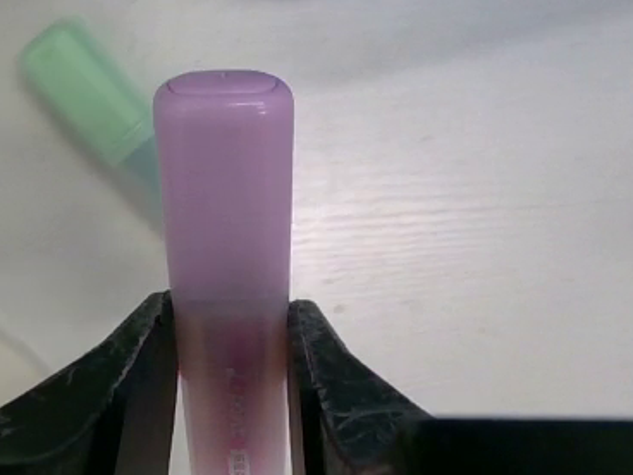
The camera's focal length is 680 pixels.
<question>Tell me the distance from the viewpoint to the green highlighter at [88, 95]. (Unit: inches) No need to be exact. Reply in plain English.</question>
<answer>8in, roughly.</answer>
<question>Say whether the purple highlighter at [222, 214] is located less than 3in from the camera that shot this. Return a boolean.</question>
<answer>false</answer>
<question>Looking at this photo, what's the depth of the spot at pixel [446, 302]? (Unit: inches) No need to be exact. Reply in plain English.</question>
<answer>11in.</answer>
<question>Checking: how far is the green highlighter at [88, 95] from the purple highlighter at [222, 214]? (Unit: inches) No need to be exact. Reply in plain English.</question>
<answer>About 4in apart.</answer>
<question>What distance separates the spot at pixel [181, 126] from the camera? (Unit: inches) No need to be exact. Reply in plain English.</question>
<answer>I'd say 4in.</answer>
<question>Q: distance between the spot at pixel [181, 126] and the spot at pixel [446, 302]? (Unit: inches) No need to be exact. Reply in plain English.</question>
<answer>It comes to 7in.</answer>
